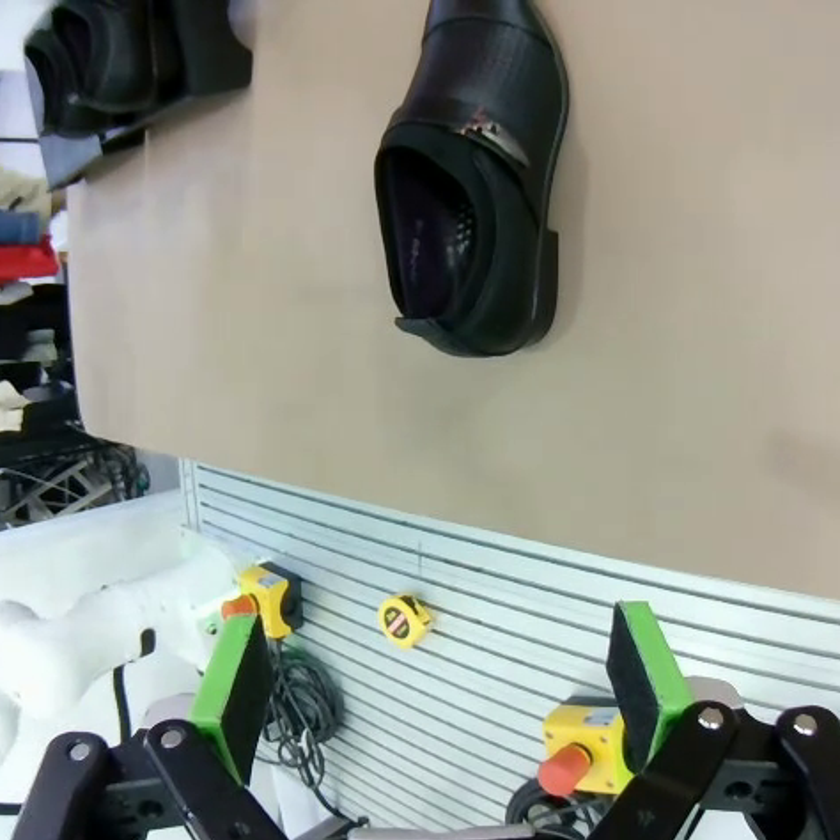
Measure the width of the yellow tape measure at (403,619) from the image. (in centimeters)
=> around 5.7 cm
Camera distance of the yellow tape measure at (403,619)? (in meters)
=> around 0.701 m
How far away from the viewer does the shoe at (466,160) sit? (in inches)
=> around 12.4 in
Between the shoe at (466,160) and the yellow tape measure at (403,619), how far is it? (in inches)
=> around 20.6 in
